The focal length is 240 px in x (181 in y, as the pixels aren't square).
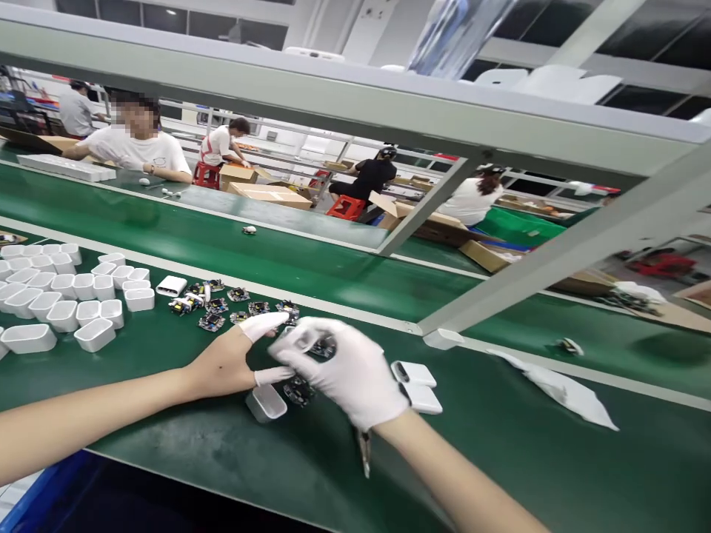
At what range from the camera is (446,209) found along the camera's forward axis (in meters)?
3.729

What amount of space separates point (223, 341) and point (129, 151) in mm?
1369

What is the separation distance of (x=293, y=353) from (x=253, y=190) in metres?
1.607

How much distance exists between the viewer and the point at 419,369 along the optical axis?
1.508 feet

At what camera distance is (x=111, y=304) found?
23.7cm

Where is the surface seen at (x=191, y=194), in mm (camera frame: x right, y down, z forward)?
(-672, -434, 858)

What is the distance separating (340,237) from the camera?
1000mm

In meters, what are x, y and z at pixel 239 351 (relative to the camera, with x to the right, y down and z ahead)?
(-0.116, 0.122, 0.229)

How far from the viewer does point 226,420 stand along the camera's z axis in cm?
24.5

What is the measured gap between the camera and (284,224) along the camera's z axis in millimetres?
891

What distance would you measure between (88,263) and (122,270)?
14.3 centimetres

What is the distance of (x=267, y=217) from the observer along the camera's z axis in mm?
885

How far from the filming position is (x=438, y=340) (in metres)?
0.580

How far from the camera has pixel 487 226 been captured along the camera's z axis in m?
4.376

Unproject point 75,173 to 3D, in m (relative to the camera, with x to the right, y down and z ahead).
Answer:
(-0.991, -0.481, 0.546)
